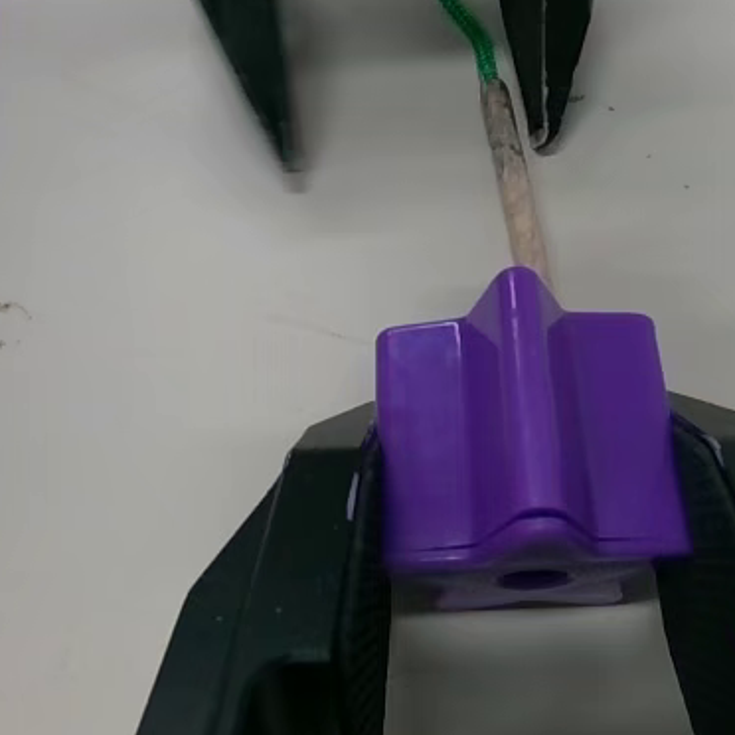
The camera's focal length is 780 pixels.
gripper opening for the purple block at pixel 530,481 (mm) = 30
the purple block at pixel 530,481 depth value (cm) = 7.0
